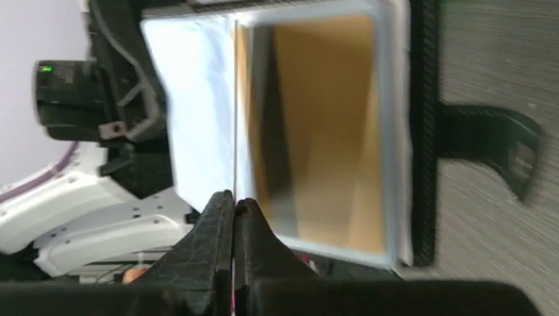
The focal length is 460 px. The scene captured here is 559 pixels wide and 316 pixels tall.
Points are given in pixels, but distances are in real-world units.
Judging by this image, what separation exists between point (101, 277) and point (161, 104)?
40.2 cm

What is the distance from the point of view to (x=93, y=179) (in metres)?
0.421

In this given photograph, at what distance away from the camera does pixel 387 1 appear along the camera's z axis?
0.140m

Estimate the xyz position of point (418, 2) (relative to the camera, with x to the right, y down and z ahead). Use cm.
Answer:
(4.2, -4.7, 14.2)

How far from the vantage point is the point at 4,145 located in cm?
74.2

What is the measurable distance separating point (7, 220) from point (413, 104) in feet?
1.456

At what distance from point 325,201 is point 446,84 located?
21.9 cm

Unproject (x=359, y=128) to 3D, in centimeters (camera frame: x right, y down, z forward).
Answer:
(2.7, -1.0, 15.8)

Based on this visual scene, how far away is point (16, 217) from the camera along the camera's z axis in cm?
44.7

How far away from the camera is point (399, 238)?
0.165 m

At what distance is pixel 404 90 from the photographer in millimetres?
148

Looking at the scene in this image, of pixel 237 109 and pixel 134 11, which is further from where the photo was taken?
pixel 134 11

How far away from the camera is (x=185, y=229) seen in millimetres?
515

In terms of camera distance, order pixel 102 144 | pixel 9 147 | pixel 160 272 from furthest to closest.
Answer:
pixel 9 147 → pixel 102 144 → pixel 160 272

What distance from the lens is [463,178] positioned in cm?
33.4

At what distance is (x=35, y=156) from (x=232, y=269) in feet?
2.577

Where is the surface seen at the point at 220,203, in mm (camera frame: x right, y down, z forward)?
(-17, 13, 131)

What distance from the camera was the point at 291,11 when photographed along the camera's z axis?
0.507 ft

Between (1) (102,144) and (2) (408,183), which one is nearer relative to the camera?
(2) (408,183)

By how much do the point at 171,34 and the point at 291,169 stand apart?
80mm

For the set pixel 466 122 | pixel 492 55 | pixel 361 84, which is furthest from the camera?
pixel 492 55

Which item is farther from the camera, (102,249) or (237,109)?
(102,249)

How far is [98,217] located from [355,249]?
16.40 inches
